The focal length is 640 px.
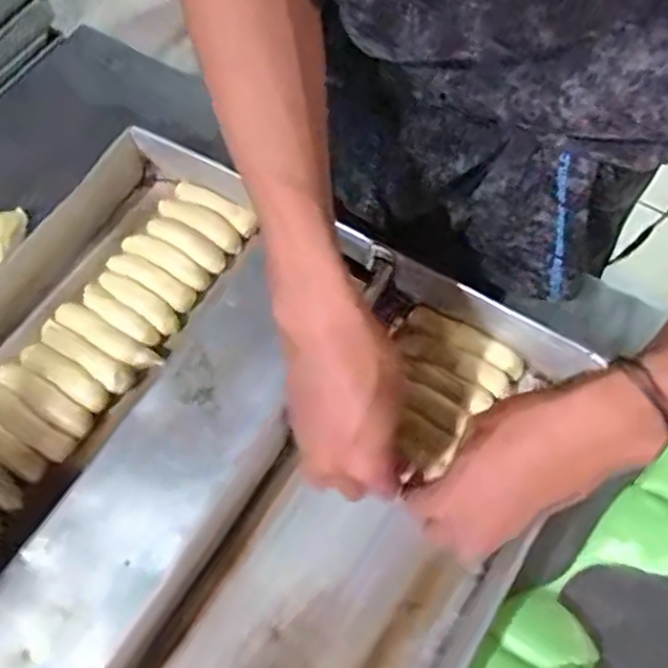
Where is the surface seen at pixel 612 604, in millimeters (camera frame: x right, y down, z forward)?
(192, 187, 451)

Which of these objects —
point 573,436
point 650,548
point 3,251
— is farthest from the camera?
point 3,251

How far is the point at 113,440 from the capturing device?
433 mm

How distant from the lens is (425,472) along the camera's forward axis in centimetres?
46.2

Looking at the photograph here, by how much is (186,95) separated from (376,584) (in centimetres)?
51.9

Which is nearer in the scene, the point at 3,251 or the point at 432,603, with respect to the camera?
the point at 432,603

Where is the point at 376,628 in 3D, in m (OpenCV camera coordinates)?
(0.029, 0.201, 0.440)

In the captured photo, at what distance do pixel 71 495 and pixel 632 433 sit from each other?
34.4 centimetres

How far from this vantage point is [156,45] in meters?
1.834

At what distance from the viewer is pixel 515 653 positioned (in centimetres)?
41.7

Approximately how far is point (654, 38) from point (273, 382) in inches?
11.57

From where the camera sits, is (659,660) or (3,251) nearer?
(659,660)

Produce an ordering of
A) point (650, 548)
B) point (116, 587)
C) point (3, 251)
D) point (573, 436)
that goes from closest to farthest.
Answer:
point (573, 436)
point (116, 587)
point (650, 548)
point (3, 251)

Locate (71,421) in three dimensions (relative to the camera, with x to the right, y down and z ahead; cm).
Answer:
(-20.2, 6.7, 48.5)

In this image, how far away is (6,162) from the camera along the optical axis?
2.078ft

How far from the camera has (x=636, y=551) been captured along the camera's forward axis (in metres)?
0.445

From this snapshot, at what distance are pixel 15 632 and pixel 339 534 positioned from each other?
0.719ft

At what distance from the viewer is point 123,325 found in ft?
1.685

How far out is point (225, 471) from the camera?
0.431 meters

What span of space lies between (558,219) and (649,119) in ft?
0.491

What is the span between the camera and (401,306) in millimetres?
532

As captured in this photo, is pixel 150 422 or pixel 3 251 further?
pixel 3 251

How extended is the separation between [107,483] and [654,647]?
1.246 feet
